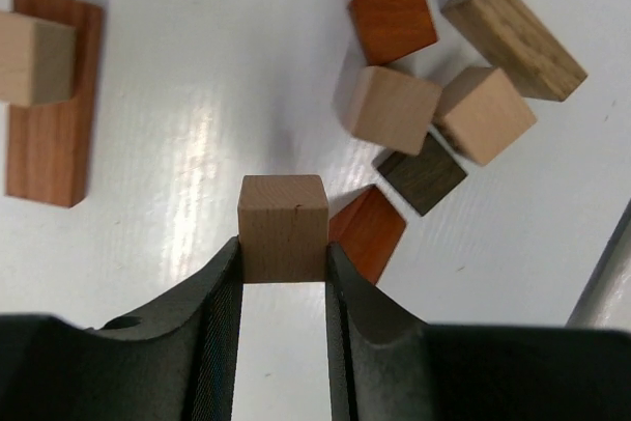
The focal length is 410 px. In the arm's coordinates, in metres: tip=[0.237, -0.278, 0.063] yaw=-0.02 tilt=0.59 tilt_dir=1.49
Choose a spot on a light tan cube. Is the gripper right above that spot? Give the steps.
Light tan cube: at (281, 225)
Where the gripper would land: (287, 201)
Offset right in the image ~ -0.001 m
Offset up in the image ~ 0.015 m, ignoring height (the point only appears below the landing spot because of the viewpoint)
Image right, in the arm's axes = (cos(yaw), sin(yaw)) = (cos(-0.02), sin(-0.02)) = (1.000, -0.020)
Image up, in the arm's axes = (-sin(yaw), cos(yaw)) = (0.020, 1.000)
Move = offset right * image right + offset up * image up = -0.001 * (1.000, -0.020) + 0.015 * (0.020, 1.000) = (-0.001, 0.015) m
Goal = tip + move = (0.237, -0.278) + (-0.001, 0.015) = (0.236, -0.263) m
Length of the move = sqrt((-0.001)**2 + 0.015**2) = 0.015 m
Lined up (within 0.02 m)? 0.015 < 0.02, so yes
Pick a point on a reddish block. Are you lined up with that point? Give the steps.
Reddish block: at (368, 232)
Where the gripper would land: (287, 201)
Offset right in the image ~ 0.038 m
Offset up in the image ~ -0.010 m
Image right, in the arm's axes = (cos(yaw), sin(yaw)) = (cos(-0.02), sin(-0.02)) = (1.000, -0.020)
Image up, in the arm's axes = (-sin(yaw), cos(yaw)) = (0.020, 1.000)
Move = offset right * image right + offset up * image up = 0.038 * (1.000, -0.020) + (-0.010) * (0.020, 1.000) = (0.038, -0.011) m
Goal = tip + move = (0.237, -0.278) + (0.038, -0.011) = (0.275, -0.289) m
Length of the move = sqrt(0.038**2 + (-0.011)**2) = 0.040 m
Lined up (within 0.02 m)? 0.040 >= 0.02, so no
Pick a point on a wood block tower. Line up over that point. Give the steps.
Wood block tower: at (50, 103)
Where the gripper would land: (287, 201)
Offset right in the image ~ -0.090 m
Offset up in the image ~ 0.049 m
Image right, in the arm's axes = (cos(yaw), sin(yaw)) = (cos(-0.02), sin(-0.02)) = (1.000, -0.020)
Image up, in the arm's axes = (-sin(yaw), cos(yaw)) = (0.020, 1.000)
Move = offset right * image right + offset up * image up = -0.090 * (1.000, -0.020) + 0.049 * (0.020, 1.000) = (-0.089, 0.051) m
Goal = tip + move = (0.237, -0.278) + (-0.089, 0.051) = (0.148, -0.227) m
Length of the move = sqrt((-0.089)**2 + 0.051**2) = 0.103 m
Lined up already (within 0.02 m)? 0.103 >= 0.02, so no
